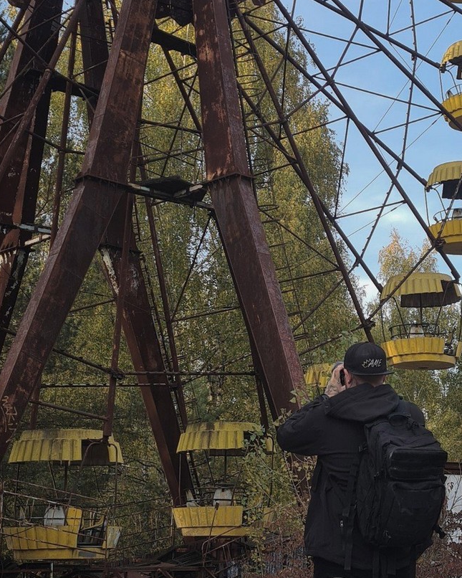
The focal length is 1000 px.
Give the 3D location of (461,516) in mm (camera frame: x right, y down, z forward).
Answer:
(2655, 2621, 11369)

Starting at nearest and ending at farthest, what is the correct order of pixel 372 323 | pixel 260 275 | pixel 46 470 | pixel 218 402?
1. pixel 260 275
2. pixel 372 323
3. pixel 46 470
4. pixel 218 402

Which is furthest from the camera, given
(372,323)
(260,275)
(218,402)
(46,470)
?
(218,402)

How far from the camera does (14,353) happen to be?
12833mm

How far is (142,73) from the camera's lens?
14.4 meters

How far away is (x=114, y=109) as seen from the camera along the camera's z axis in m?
13.9

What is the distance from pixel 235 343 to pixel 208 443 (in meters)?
12.3

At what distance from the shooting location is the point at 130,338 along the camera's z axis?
17458mm

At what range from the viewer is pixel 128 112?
46.2 ft

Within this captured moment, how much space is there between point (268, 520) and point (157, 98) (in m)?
21.2

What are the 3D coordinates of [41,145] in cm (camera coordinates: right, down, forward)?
(-316, -240, 1703)

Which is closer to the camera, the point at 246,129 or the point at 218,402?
the point at 246,129

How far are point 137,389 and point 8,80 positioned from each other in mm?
12528

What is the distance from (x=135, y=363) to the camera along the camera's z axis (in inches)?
699

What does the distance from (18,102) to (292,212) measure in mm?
14467

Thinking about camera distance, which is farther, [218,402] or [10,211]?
[218,402]

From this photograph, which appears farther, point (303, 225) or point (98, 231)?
point (303, 225)

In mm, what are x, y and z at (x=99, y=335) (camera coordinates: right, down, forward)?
(-3624, 1284, 28070)

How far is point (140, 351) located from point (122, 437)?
11207 mm

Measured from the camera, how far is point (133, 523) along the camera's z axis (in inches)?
1153

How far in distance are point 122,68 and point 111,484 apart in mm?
18919

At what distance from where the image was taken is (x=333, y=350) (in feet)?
80.0

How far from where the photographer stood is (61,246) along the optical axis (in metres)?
13.2
